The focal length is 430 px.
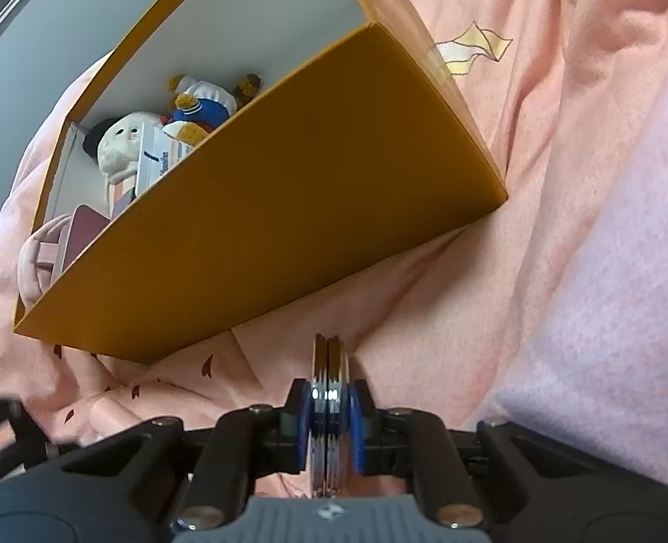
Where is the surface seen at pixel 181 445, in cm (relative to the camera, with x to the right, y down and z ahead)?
(-3.0, 3.4, 7.8)

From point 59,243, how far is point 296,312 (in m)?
0.17

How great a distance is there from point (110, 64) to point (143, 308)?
0.22 meters

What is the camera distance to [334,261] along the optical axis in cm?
20.1

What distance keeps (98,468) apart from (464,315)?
0.435 ft

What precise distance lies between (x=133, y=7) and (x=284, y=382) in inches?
65.70

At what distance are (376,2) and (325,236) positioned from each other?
0.10 m

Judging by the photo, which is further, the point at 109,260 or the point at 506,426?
the point at 109,260

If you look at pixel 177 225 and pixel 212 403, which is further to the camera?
pixel 212 403

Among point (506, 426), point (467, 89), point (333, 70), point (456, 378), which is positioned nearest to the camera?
point (506, 426)

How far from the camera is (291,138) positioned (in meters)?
0.13

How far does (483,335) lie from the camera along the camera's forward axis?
0.490 feet

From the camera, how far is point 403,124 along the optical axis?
0.432ft

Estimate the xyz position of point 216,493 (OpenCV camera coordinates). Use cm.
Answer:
(-1.8, 3.4, 5.9)

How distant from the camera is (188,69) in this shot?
316mm

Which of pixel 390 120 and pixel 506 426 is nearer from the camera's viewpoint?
pixel 506 426

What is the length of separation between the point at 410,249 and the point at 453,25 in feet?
0.47

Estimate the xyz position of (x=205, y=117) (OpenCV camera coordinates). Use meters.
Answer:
(-0.094, -0.114, 0.300)

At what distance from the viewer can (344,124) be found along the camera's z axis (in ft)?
0.42

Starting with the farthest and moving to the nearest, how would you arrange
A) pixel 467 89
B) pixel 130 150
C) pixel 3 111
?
pixel 3 111 > pixel 130 150 > pixel 467 89

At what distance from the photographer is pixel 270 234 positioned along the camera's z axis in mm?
176

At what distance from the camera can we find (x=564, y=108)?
142mm

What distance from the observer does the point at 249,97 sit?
1.088ft
